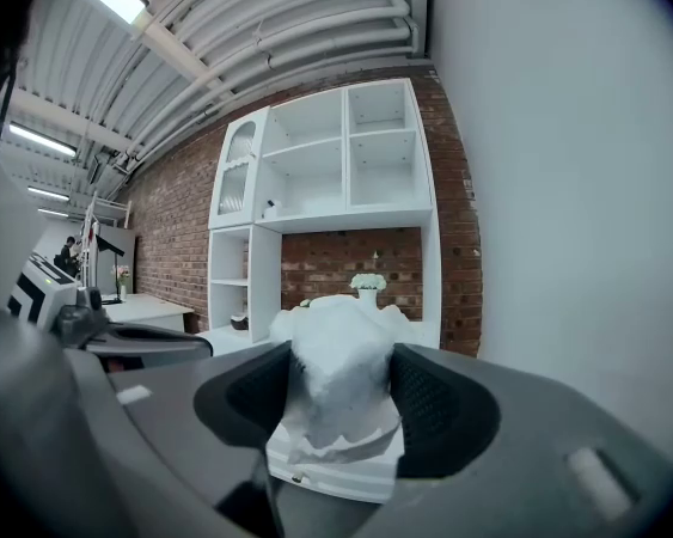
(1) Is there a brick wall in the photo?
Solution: Yes, there is.
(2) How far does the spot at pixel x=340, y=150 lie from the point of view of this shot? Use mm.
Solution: 667
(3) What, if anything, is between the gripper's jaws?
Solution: The gripper is holding a soft, crumpled white item.
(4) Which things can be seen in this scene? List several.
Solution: White shelving unit, brick wall, ceiling pipes, ceiling lights, white flowers, gripper
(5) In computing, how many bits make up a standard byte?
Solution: Eight bits
